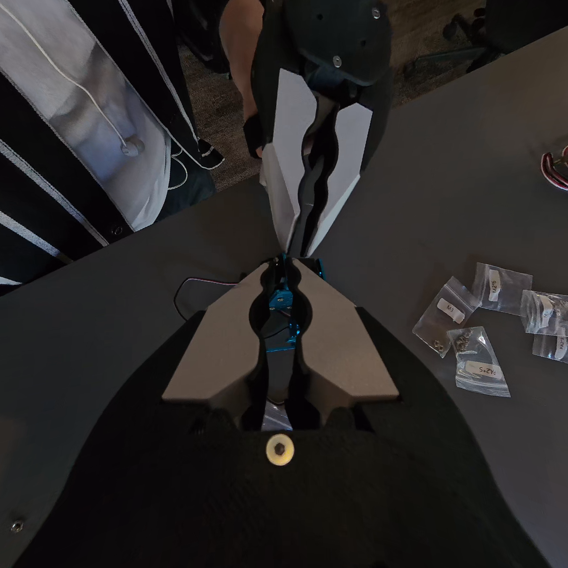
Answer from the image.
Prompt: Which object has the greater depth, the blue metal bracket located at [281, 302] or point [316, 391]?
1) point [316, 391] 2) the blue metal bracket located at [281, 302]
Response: 2

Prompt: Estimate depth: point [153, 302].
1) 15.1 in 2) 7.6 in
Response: 2

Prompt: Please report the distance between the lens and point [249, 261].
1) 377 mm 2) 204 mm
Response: 2

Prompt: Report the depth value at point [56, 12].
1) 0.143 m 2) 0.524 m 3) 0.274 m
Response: 1

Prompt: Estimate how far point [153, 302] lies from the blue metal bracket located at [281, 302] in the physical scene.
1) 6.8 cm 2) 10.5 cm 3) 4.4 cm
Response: 2

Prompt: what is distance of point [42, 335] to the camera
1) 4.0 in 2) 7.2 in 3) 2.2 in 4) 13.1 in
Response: 2

